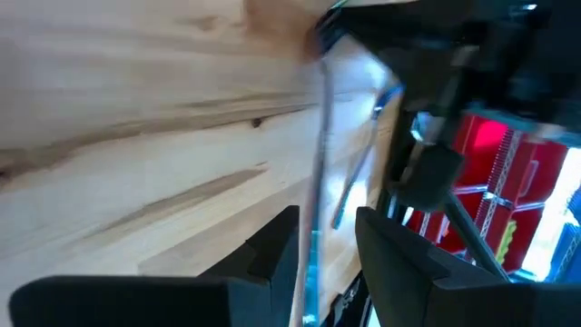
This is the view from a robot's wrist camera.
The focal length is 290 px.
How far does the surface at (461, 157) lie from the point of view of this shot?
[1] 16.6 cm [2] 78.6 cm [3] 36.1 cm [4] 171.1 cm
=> [1]
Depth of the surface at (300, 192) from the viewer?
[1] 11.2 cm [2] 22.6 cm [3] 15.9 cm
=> [2]
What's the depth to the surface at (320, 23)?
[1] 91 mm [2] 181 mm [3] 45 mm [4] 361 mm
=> [2]
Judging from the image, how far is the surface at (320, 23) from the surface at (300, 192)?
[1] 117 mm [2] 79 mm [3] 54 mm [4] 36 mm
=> [1]
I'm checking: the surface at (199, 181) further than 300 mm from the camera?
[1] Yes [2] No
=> [2]
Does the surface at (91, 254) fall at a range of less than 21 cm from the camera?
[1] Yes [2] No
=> [1]
